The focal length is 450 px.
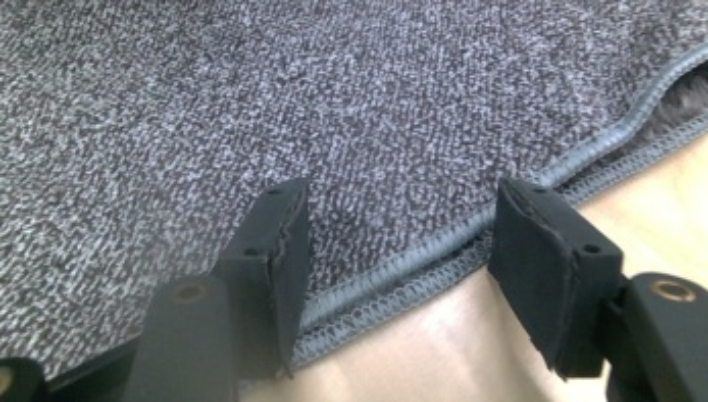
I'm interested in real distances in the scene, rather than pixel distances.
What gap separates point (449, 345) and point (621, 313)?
1.77 inches

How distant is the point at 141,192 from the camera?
0.328 ft

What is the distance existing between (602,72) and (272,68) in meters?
0.09

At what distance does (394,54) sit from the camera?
12.5 cm

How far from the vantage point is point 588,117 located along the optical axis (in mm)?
105

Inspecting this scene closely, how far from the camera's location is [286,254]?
0.244 feet

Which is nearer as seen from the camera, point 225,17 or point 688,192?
point 688,192

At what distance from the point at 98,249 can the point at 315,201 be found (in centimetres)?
4.6

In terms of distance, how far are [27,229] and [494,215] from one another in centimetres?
10.1

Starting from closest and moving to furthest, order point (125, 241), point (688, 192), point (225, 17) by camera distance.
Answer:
point (125, 241)
point (688, 192)
point (225, 17)

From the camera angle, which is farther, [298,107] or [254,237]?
[298,107]

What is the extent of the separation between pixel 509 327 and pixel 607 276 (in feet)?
0.14

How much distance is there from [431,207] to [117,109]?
83 mm

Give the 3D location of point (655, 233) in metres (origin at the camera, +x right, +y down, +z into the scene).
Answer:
(0.077, 0.008, 0.110)

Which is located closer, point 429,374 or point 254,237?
point 254,237

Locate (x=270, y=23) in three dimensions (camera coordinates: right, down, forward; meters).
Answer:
(-0.025, -0.054, 0.134)

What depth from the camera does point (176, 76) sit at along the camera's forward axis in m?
0.12

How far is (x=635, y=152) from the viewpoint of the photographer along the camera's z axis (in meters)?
0.10

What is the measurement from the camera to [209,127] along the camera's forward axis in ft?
0.36

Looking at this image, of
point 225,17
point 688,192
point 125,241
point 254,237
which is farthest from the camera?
point 225,17

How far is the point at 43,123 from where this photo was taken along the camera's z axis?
0.364ft

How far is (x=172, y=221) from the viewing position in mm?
97

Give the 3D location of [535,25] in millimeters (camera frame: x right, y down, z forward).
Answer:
(55, -53, 130)
